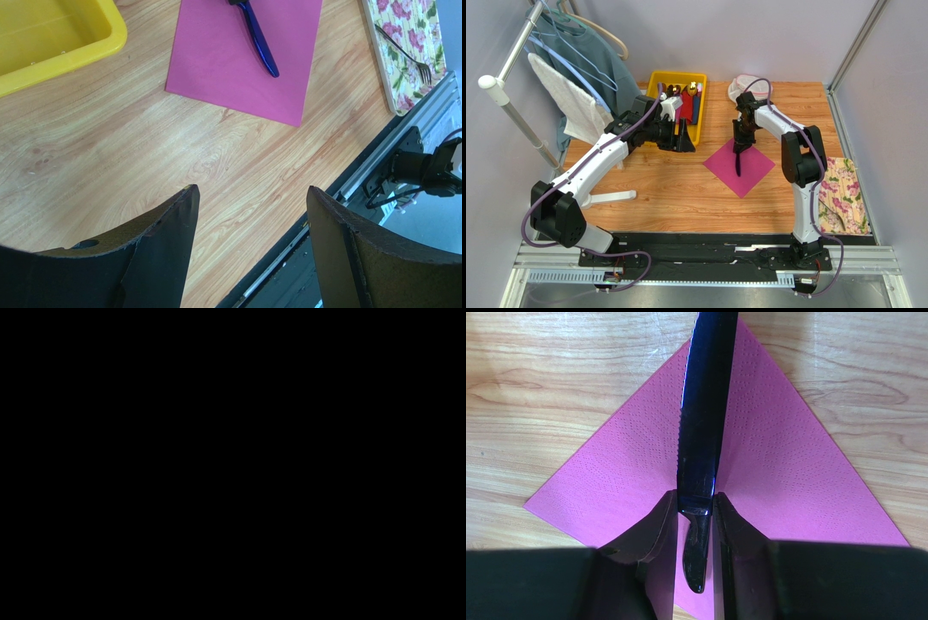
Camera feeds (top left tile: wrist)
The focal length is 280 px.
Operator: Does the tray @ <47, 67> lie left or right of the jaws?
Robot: It's left for the tray @ <47, 67>.
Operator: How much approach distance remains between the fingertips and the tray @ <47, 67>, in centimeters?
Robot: 9.4cm from the fingertips.
